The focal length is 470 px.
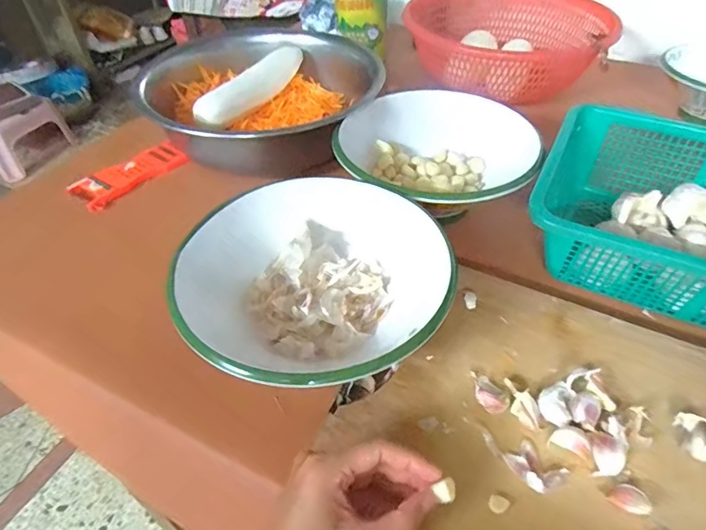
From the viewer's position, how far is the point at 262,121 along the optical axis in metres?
0.68

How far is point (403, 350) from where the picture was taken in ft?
1.10

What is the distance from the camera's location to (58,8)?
6.458ft

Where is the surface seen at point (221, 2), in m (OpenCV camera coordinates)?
(-0.326, -0.649, 1.153)

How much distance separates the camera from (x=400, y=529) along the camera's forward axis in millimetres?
276

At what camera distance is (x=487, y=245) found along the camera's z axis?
58.0cm

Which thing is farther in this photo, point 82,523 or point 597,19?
point 82,523

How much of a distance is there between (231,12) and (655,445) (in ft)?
4.03

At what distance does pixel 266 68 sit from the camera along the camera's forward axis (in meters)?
0.71

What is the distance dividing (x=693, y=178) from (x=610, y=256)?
21.8cm

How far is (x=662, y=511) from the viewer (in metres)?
0.32

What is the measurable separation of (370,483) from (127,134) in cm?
64.6

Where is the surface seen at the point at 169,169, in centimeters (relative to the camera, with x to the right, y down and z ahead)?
(-26.2, -13.7, 66.5)

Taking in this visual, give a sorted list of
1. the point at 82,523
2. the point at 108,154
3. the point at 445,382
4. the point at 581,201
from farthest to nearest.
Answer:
the point at 82,523, the point at 108,154, the point at 581,201, the point at 445,382

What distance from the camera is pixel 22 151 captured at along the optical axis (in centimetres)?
190.6

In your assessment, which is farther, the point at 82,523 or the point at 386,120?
the point at 82,523

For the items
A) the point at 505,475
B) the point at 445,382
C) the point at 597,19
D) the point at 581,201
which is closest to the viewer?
the point at 505,475

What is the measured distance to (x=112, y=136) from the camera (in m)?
0.72

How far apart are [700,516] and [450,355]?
0.20 metres

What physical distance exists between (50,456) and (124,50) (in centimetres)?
182.9

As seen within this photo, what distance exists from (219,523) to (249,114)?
0.53m

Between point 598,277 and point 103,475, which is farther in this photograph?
point 103,475

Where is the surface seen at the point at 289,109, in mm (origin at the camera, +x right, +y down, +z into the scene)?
(-95, -231, 693)
